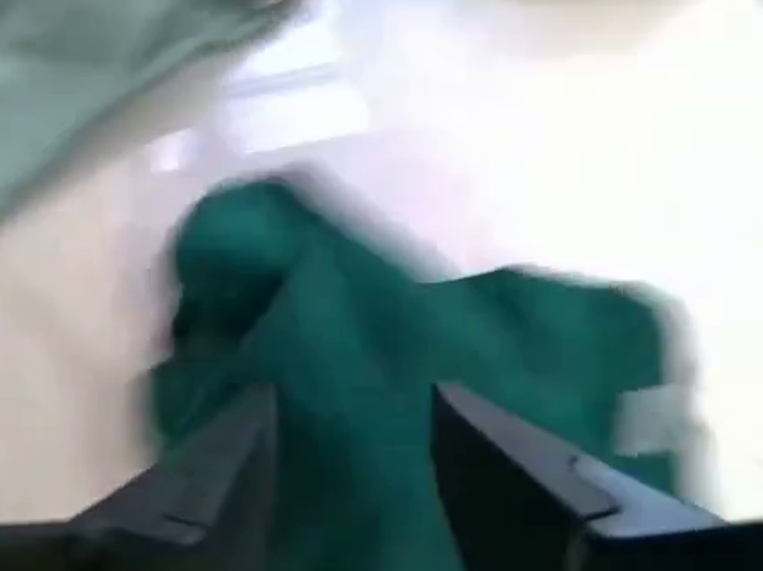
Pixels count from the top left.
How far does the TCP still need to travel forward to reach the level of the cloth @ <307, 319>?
about 0.125 meters

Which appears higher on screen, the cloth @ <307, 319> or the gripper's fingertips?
the cloth @ <307, 319>

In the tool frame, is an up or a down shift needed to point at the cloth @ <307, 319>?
down

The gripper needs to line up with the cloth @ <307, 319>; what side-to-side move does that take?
left 0.010 meters

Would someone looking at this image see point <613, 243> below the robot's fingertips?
no

